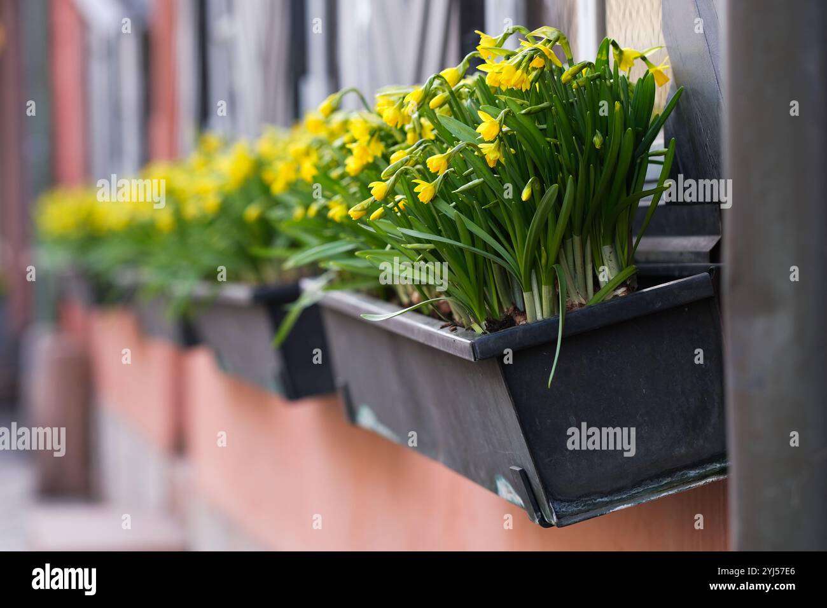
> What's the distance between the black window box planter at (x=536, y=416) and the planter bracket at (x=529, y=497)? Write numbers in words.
three inches
